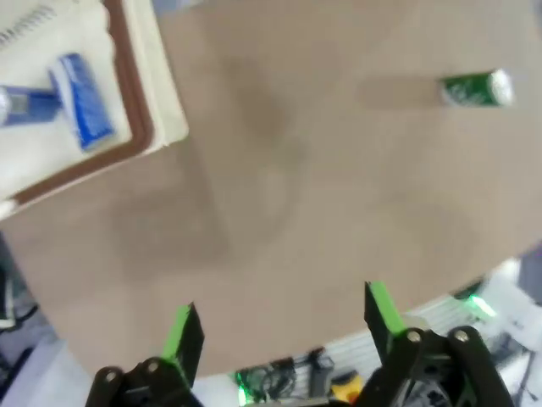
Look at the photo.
What distance is the spot at pixel (282, 258) from the camera at?
A. 17.2cm B. 71.3cm C. 27.6cm D. 44.4cm
D
Please report the distance between the lens and the blue can seen at (84, 102).
A. 30.7cm B. 50.1cm C. 81.6cm
A
What is the depth value of the spot at pixel (127, 292)?
A. 25.0cm B. 39.6cm
B
Based on this photo, what's the distance between the spot at pixel (280, 75) and the blue can seen at (84, 102)?
A. 25.1cm B. 43.9cm
A
Range to the spot at pixel (384, 381)?
A. 4.9cm B. 7.7cm
B
